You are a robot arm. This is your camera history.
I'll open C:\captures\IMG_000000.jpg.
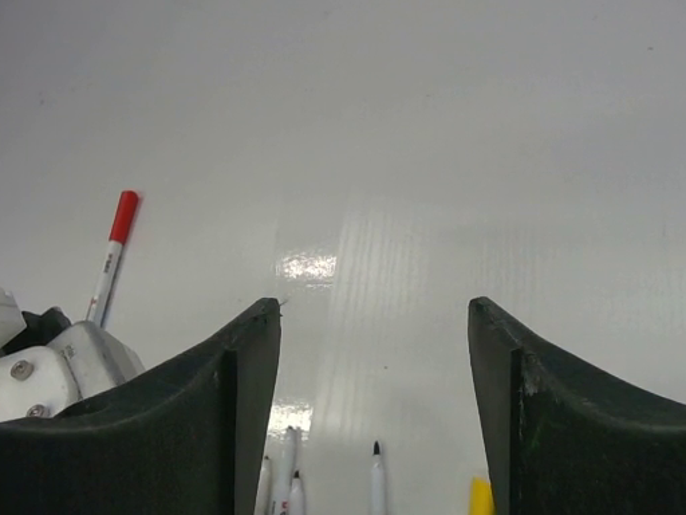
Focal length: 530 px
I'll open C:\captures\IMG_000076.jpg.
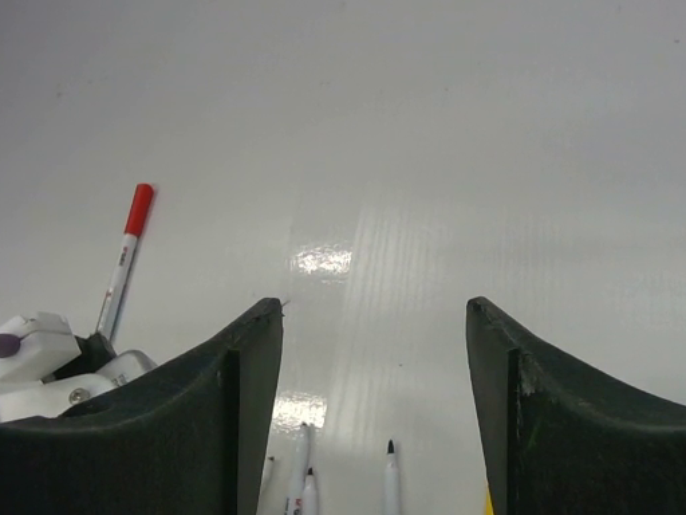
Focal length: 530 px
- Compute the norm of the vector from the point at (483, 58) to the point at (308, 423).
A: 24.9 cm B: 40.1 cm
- A
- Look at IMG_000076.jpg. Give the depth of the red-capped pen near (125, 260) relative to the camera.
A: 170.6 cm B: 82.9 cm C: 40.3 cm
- C
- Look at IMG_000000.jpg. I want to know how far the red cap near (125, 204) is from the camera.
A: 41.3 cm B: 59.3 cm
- A
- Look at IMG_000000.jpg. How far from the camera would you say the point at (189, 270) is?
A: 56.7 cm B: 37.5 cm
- B
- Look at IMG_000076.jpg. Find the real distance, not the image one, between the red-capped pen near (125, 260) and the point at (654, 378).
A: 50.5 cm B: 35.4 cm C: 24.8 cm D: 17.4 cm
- B
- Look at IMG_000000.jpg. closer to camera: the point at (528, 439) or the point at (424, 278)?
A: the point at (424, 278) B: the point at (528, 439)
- B
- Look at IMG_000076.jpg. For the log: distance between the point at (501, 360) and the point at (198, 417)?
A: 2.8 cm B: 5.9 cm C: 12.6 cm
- B
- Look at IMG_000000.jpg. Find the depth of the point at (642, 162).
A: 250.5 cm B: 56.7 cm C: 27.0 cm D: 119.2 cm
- C
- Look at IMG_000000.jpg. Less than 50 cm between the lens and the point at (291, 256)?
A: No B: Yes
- B
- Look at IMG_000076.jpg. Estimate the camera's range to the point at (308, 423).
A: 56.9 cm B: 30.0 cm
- B
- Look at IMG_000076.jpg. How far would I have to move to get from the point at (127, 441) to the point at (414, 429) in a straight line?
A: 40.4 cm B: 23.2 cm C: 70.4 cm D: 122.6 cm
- B
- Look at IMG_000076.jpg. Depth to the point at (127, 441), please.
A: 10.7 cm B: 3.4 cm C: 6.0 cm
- C
